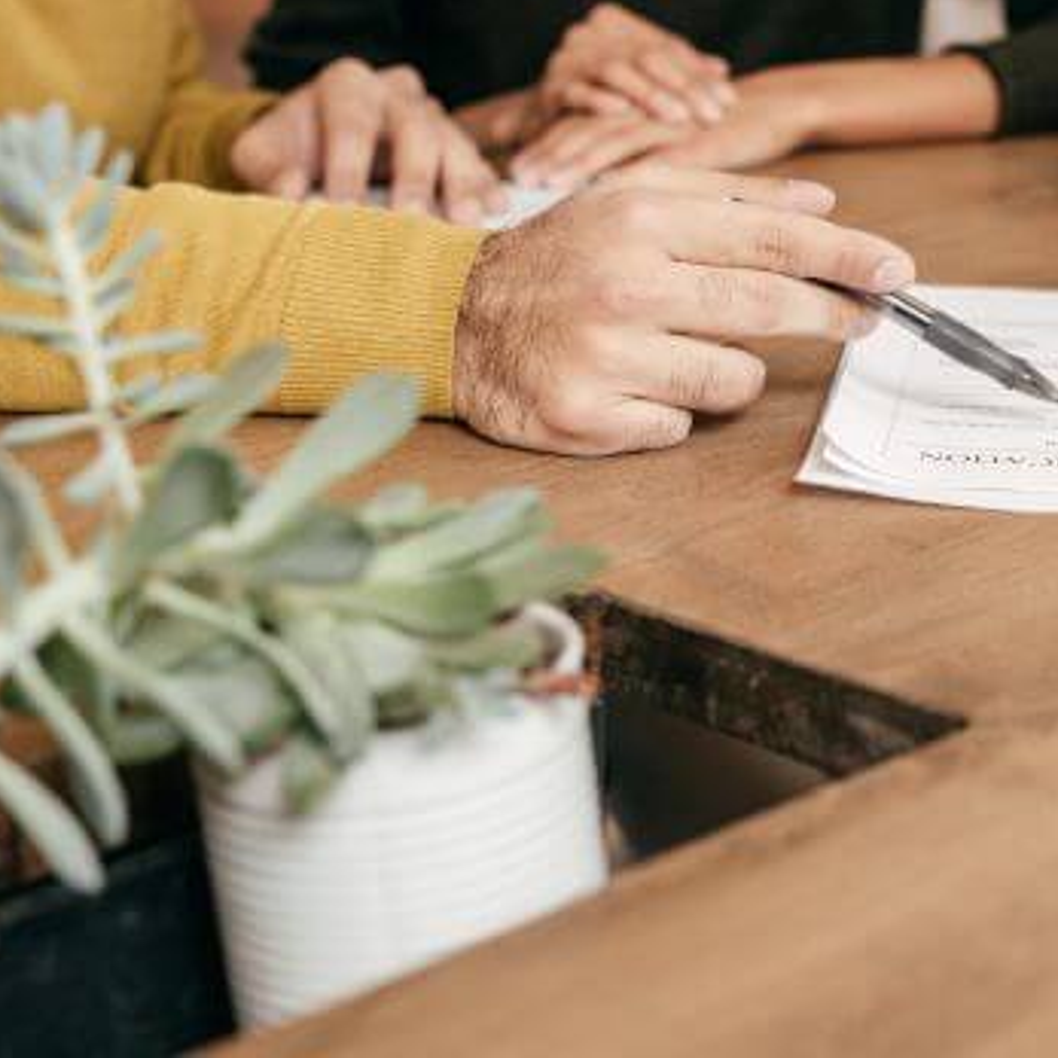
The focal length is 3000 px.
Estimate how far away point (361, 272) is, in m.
1.03
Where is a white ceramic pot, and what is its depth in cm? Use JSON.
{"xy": [403, 849], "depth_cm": 73.5}
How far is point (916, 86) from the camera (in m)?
1.52
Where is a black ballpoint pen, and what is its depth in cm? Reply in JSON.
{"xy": [961, 343], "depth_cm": 102.6}
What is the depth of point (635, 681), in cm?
88.0
